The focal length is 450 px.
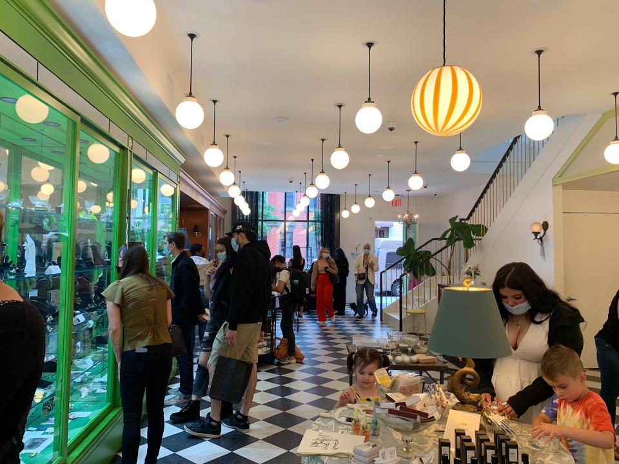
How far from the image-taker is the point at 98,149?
350cm

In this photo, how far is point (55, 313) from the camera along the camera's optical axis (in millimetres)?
2736

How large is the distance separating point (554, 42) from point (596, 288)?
4.25m

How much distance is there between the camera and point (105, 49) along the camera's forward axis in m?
3.19

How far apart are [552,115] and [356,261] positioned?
6222mm

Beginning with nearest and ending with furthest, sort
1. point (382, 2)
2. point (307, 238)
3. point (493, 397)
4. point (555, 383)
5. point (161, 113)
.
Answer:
point (555, 383) → point (493, 397) → point (382, 2) → point (161, 113) → point (307, 238)

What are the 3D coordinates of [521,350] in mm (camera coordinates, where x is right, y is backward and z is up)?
(1192, -2523, -670)

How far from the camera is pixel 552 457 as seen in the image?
1943 millimetres

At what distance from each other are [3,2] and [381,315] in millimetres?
9684

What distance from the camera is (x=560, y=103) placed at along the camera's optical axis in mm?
5699

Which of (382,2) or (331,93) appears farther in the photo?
(331,93)

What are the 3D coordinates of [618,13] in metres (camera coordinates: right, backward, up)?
(2.45, -3.55, 1.73)

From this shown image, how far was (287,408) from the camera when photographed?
4.63 m

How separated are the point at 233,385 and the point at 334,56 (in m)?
3.19

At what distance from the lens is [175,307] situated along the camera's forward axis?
458cm

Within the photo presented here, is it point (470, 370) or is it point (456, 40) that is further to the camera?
point (456, 40)

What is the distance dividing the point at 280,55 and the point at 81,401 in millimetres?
3476

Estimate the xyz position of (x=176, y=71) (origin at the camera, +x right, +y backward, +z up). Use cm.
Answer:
(-144, -485, 173)

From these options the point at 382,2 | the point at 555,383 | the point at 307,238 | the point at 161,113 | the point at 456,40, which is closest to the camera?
the point at 555,383

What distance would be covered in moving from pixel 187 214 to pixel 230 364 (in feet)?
26.3

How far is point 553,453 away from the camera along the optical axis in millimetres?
1989

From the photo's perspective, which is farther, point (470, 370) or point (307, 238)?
point (307, 238)

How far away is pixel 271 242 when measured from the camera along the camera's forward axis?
15867mm
